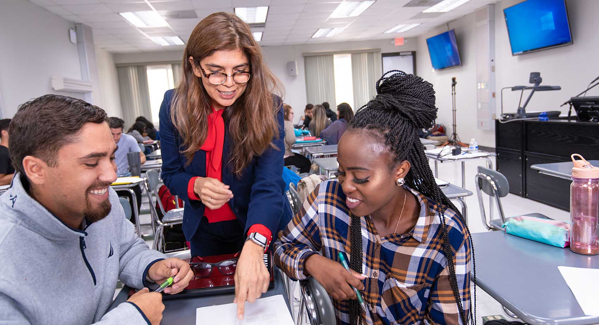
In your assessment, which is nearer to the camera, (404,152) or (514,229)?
(404,152)

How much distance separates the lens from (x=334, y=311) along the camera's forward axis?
1.06 m

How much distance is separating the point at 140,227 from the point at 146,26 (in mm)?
4959

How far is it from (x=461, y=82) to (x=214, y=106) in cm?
917

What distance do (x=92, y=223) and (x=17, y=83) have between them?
565cm

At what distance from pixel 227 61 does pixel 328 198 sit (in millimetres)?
508

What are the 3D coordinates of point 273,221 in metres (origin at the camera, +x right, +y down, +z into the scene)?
(-0.07, 0.17, 1.13)

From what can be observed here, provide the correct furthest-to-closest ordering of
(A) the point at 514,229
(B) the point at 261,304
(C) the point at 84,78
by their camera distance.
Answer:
(C) the point at 84,78 > (A) the point at 514,229 > (B) the point at 261,304

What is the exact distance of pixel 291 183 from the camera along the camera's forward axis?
2412mm

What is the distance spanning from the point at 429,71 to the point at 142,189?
28.8 ft

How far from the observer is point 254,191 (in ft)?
3.90

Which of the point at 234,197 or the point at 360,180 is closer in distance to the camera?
the point at 360,180

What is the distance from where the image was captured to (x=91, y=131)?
0.86 meters

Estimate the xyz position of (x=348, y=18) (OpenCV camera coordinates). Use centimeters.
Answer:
(103, -300, 832)

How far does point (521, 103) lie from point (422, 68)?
15.1 feet

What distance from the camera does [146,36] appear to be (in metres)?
8.86

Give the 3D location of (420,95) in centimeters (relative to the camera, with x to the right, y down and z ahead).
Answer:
(33, -18, 109)

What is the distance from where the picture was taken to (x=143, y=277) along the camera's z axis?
3.55ft

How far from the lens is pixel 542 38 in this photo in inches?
254

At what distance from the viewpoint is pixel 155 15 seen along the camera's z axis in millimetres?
7047

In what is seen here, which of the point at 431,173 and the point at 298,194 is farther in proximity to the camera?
the point at 298,194

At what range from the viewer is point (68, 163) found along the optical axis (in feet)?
2.71

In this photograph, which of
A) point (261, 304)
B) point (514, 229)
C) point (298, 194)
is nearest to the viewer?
point (261, 304)
